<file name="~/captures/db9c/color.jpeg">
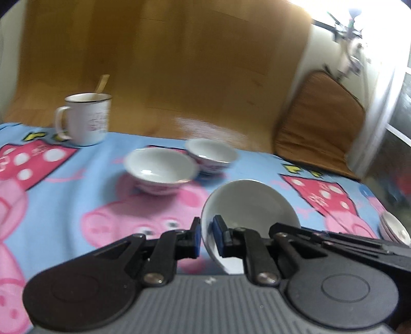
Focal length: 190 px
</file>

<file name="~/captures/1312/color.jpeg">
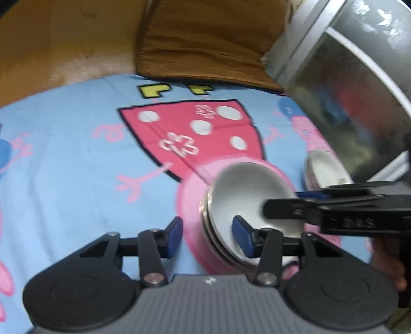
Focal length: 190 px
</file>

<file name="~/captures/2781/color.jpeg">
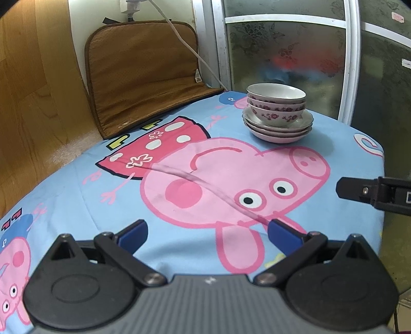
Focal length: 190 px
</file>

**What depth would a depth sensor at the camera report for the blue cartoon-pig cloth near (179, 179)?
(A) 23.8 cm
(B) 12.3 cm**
A

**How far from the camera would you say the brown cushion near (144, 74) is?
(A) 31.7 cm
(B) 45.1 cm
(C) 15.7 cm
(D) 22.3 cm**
B

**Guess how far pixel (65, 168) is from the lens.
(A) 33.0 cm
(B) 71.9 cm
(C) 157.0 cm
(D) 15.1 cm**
A

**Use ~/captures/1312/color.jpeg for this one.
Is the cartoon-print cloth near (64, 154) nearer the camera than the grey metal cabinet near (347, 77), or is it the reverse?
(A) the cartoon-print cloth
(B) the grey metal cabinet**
A

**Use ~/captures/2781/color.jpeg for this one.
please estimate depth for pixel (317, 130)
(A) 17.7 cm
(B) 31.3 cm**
B

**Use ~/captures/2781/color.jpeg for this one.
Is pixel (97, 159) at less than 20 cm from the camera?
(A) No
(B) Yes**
A

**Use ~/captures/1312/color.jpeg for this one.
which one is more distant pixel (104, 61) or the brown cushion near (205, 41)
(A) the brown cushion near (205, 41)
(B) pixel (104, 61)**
A

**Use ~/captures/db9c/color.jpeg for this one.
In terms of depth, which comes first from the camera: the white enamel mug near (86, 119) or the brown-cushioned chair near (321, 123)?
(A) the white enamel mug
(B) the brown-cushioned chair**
A

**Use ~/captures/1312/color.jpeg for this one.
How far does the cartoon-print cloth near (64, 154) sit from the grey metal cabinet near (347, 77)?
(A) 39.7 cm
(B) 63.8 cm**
B

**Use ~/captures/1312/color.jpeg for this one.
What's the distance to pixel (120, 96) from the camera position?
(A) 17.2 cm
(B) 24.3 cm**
B

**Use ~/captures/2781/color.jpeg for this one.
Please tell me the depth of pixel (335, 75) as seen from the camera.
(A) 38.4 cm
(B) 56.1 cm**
A

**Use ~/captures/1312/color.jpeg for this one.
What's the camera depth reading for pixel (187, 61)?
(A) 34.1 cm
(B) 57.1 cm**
A

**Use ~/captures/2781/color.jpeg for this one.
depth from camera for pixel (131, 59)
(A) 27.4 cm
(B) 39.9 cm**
B

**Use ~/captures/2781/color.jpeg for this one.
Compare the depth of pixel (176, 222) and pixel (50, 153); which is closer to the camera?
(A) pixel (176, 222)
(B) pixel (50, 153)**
A

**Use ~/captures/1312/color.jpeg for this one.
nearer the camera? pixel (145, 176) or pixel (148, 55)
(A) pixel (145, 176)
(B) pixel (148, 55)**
A

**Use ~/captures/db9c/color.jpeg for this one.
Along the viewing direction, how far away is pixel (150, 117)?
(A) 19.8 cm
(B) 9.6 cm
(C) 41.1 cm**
C

